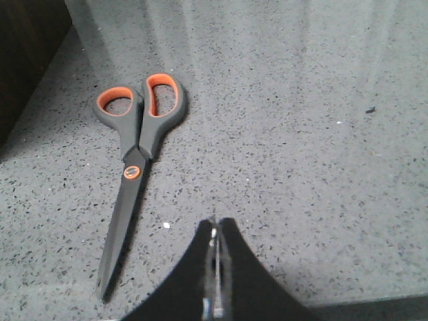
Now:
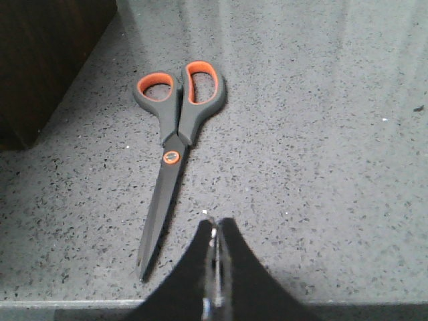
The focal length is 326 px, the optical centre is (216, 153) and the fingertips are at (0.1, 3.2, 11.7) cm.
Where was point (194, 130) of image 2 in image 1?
[155, 143]
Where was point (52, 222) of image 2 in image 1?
[9, 247]
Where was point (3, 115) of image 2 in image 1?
out of view
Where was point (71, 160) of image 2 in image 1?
[29, 181]
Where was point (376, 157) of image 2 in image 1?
[332, 159]
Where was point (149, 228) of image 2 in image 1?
[109, 246]
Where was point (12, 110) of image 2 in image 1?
out of view
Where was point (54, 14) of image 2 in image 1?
[7, 31]
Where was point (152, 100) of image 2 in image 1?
[112, 115]
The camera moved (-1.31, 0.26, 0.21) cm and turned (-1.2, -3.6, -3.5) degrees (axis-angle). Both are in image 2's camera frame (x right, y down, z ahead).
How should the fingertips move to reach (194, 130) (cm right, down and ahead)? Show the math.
Same point in image 1: (155, 143)
Lens distortion: small
With the camera's turn undone = (155, 143) rotated by (1.2, 3.6, 3.5) degrees = (177, 133)
Parallax in x = 177 − 194 = -17 px
Pixels from centre = 177 − 216 = -39 px
Depth = (focal length × move right − pixels from centre × move ahead) / parallax = (326 × (-1.31) − (-39) × 0.21) / (-17) = (-427.06 − (-8.19)) / (-17) = -418.87 / (-17) = 24.6 cm
Right of the camera = (x − centre x) × depth / focal length = (194 − 216) × 24.6 / 326 = -1.7 cm
Down from the camera = (y − centre y) × depth / focal length = (130 − 153) × 24.6 / 326 = -1.7 cm
Offset = (right, down, depth) − fingertips = (-1.7, -1.7, 24.6) − (0.1, 3.2, 11.7) = (-1.8, -4.9, 12.9) cm
Between the fingers? no
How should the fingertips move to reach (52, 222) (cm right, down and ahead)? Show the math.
Same point in image 1: (9, 247)
Lens distortion: small
With the camera's turn undone = (9, 247) rotated by (1.2, 3.6, 3.5) degrees = (33, 225)
Parallax in x = 33 − 52 = -19 px
Pixels from centre = 33 − 216 = -183 px
Depth = (focal length × move right − pixels from centre × move ahead) / parallax = (326 × (-1.31) − (-183) × 0.21) / (-19) = (-427.06 − (-38.43)) / (-19) = -388.63 / (-19) = 20.5 cm
Right of the camera = (x − centre x) × depth / focal length = (52 − 216) × 20.5 / 326 = -10.3 cm
Down from the camera = (y − centre y) × depth / focal length = (222 − 153) × 20.5 / 326 = 4.3 cm
Offset = (right, down, depth) − fingertips = (-10.3, 4.3, 20.5) − (0.1, 3.2, 11.7) = (-10.4, 1.1, 8.8) cm
Between the fingers? no
